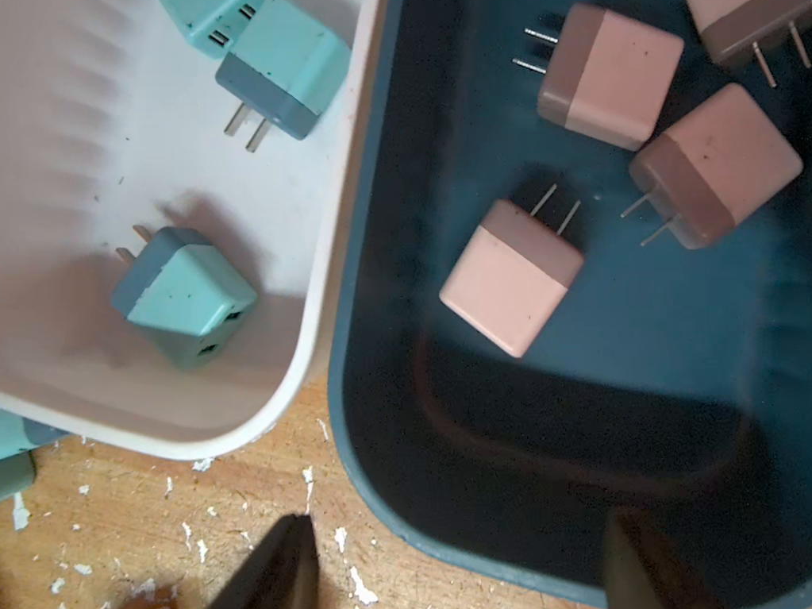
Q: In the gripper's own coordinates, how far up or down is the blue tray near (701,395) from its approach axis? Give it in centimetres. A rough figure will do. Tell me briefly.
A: The gripper should go 6 centimetres down.
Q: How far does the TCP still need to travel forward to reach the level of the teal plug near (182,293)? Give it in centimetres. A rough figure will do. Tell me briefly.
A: About 13 centimetres, forward only.
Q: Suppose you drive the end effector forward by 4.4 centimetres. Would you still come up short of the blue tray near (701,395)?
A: yes
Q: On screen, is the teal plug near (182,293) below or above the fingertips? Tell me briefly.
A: In the photo, the teal plug near (182,293) is above the fingertips.
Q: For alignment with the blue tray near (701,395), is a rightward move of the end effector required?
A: yes
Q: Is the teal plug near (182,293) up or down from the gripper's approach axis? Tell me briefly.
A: The gripper should go down.
